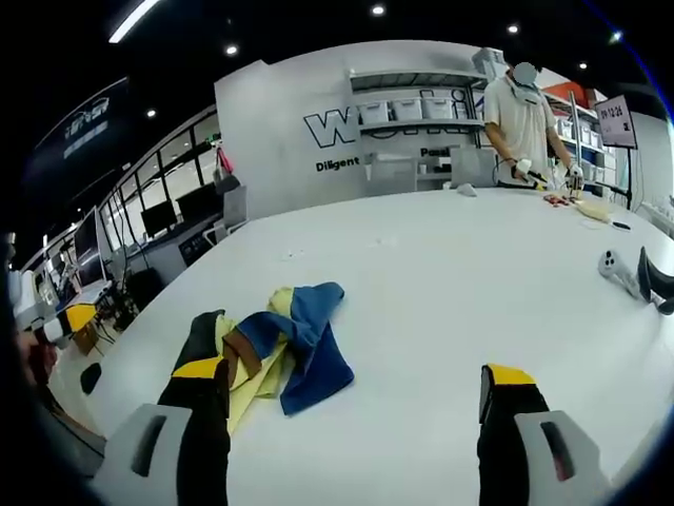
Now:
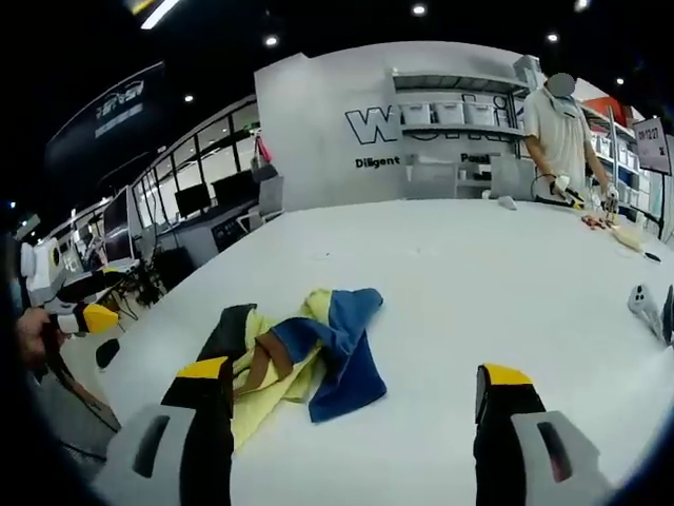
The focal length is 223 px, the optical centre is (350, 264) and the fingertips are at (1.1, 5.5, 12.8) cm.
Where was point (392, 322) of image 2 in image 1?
[355, 313]
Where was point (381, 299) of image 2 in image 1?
[342, 292]
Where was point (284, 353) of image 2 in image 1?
[251, 349]
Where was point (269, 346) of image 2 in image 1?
[236, 344]
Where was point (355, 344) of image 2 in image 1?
[319, 335]
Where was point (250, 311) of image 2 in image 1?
[218, 317]
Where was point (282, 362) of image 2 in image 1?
[250, 359]
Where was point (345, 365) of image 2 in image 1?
[311, 356]
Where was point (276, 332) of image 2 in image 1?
[241, 330]
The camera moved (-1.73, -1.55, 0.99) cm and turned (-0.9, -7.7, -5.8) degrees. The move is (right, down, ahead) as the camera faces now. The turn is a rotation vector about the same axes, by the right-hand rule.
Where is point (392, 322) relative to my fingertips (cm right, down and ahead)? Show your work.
Match in image 1: (355, 313)
Lens distortion: too large to triangulate
Depth by eye ≈ 31.4 cm
Right of the camera ≈ 6.2 cm
Down from the camera ≈ 8.5 cm
Offset = (right, down, depth) − fingertips = (6.2, 8.5, 31.4) − (1.1, 5.5, 12.8) = (5.1, 3.0, 18.6) cm
Is that point where the fingertips would close? no
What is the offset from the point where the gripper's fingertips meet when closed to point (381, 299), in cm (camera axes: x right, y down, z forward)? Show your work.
Match in image 1: (342, 292)
Lens distortion: small
With the camera's turn undone = (342, 292) rotated by (0.9, 7.7, 5.8) degrees = (369, 289)
Parallax in x = 369 − 381 = -12 px
Pixels from centre = 369 − 350 = 19 px
Depth = (focal length × move right − pixels from centre × move ahead) / parallax = (223 × (-1.73) − 19 × 0.99) / (-12) = (-385.79 − 18.81) / (-12) = -404.6 / (-12) = 33.7 cm
Right of the camera ≈ 4.9 cm
Down from the camera ≈ 5.5 cm
Offset = (right, down, depth) − fingertips = (4.9, 5.5, 33.7) − (1.1, 5.5, 12.8) = (3.8, 0.0, 20.9) cm
Is that point where the fingertips would close? no
